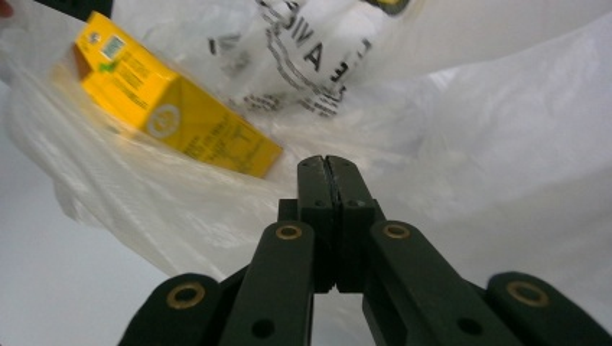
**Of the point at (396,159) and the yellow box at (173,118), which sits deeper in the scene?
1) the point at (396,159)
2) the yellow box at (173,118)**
1

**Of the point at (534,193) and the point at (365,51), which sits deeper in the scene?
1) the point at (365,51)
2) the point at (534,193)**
1

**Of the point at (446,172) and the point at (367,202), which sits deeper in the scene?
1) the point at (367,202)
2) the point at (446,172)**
2

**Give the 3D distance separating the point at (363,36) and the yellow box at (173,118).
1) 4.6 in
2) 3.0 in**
1

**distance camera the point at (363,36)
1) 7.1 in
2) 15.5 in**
1

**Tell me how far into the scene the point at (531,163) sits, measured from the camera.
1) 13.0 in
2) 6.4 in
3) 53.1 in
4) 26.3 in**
2

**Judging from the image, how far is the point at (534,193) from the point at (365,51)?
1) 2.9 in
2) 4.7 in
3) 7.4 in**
2

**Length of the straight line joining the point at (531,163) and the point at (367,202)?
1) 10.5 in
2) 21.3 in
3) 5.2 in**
3

